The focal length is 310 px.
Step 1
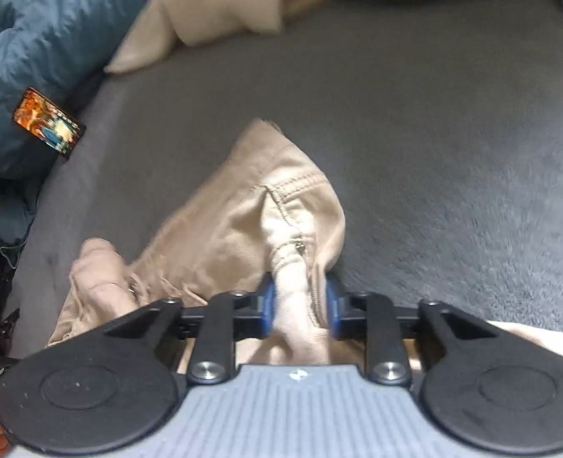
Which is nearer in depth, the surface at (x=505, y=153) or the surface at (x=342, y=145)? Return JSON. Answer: {"value": "surface at (x=505, y=153)"}
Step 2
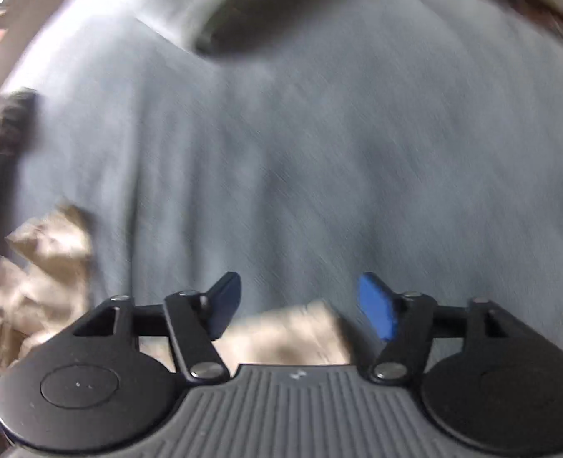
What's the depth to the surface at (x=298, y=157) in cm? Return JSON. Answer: {"value_cm": 28.9}
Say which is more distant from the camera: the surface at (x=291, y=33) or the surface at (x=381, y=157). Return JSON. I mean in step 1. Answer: {"value": "surface at (x=291, y=33)"}
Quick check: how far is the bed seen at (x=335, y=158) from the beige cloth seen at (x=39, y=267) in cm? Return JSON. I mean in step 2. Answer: {"value_cm": 47.3}
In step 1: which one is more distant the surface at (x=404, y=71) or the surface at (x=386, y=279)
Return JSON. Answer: {"value": "surface at (x=404, y=71)"}
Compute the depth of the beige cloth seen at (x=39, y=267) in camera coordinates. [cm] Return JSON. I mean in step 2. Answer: {"value_cm": 38.8}
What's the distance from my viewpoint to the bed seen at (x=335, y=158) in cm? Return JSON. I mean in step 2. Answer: {"value_cm": 27.5}
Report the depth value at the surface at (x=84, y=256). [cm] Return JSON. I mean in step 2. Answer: {"value_cm": 35.9}
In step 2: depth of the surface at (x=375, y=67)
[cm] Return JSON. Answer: {"value_cm": 28.3}
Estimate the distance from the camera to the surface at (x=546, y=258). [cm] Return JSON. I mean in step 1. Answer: {"value_cm": 13.2}
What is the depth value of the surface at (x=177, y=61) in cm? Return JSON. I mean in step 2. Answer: {"value_cm": 40.0}
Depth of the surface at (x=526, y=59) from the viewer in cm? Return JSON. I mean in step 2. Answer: {"value_cm": 22.3}
